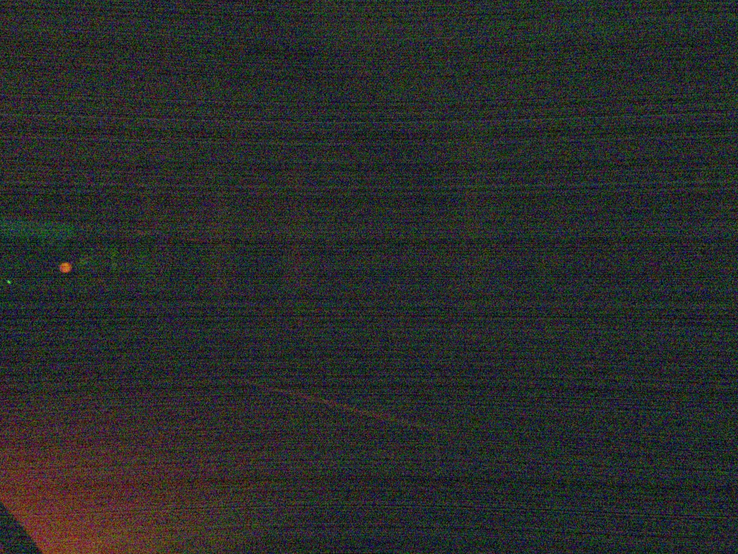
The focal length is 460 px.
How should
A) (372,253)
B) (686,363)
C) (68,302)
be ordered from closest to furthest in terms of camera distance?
1. (686,363)
2. (68,302)
3. (372,253)

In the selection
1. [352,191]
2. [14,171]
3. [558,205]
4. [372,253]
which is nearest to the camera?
[14,171]

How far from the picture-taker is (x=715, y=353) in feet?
25.1

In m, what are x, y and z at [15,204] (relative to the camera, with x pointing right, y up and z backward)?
(-15.50, 3.09, -19.64)

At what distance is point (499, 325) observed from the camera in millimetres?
8565

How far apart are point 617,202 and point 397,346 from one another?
18841 mm

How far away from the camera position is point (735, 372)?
700 centimetres

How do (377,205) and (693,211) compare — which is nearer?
(377,205)

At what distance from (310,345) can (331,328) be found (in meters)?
3.71

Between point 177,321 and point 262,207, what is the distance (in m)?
8.13

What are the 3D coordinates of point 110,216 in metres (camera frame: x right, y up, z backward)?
(-13.28, 3.03, -23.14)

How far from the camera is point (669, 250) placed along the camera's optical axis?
29496 millimetres

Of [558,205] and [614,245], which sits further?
[614,245]

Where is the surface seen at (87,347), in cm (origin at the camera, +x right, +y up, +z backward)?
(-648, -157, -1038)

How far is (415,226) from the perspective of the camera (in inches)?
1282

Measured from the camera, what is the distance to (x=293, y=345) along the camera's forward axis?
10.5 meters

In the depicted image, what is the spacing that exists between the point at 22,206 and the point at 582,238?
33.1 metres

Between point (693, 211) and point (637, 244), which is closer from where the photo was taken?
point (693, 211)

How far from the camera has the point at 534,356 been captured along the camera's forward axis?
8.62m

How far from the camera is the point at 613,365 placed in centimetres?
760

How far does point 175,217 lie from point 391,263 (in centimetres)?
2540

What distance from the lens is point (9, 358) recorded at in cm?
902

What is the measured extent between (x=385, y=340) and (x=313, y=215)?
5.68 m
